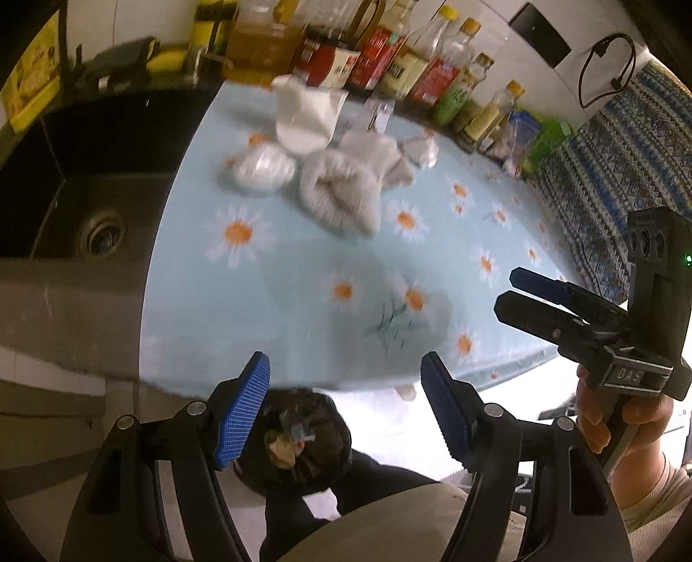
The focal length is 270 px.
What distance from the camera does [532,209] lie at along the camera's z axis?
1.700 feet

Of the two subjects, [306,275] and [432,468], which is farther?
[432,468]

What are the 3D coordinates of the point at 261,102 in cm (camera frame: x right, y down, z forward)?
(-12.2, -26.6, 29.8)

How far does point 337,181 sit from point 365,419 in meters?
1.06

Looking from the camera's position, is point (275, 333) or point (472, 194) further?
point (472, 194)

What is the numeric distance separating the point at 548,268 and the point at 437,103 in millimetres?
410

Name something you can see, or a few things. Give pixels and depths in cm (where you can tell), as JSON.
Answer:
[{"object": "white paper cup", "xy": [307, 117], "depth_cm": 23.4}, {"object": "black sink", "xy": [87, 208]}, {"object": "patterned blue fabric", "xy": [614, 173]}, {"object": "daisy tablecloth", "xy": [303, 277], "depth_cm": 22.0}, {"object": "clear plastic wrapper", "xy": [381, 115]}, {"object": "black-lined trash bin", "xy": [299, 441], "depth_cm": 50.9}]

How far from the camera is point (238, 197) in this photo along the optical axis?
0.738ft

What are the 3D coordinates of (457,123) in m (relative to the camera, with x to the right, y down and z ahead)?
(0.240, -0.361, 0.466)

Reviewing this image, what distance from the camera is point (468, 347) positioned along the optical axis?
261 millimetres

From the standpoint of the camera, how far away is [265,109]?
293mm

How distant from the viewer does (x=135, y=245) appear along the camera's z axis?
1.125ft

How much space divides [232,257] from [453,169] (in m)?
0.39

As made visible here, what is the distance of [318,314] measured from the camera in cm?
21.3

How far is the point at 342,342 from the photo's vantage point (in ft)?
0.69

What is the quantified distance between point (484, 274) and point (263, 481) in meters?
0.54

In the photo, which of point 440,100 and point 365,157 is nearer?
point 365,157

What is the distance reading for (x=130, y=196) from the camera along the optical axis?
0.36m
